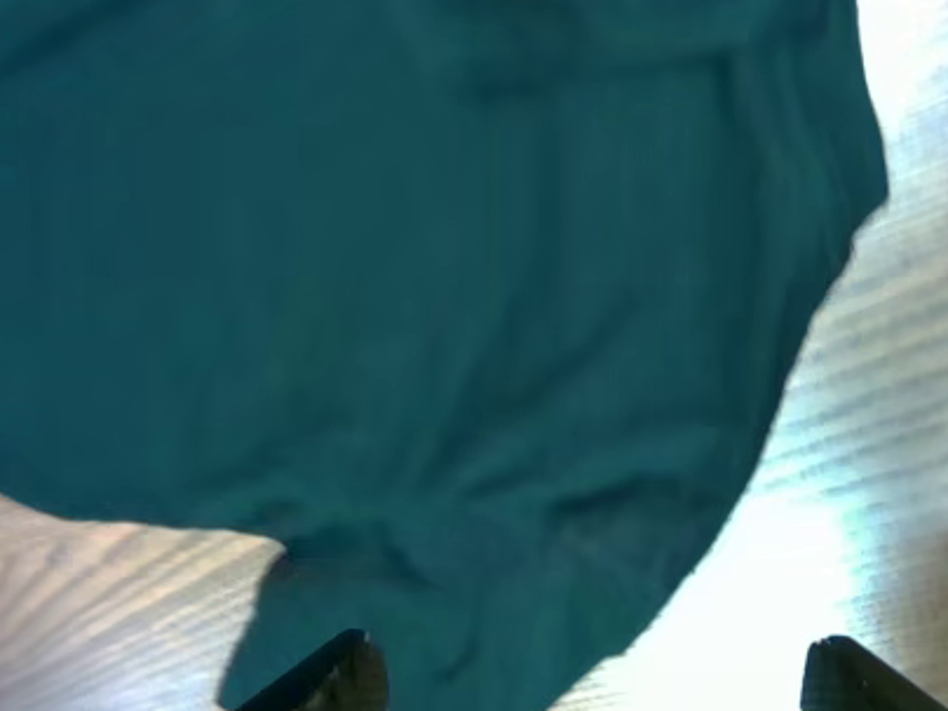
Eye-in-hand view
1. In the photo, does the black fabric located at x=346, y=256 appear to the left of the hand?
yes
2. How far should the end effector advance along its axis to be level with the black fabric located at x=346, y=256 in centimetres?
23.2 cm
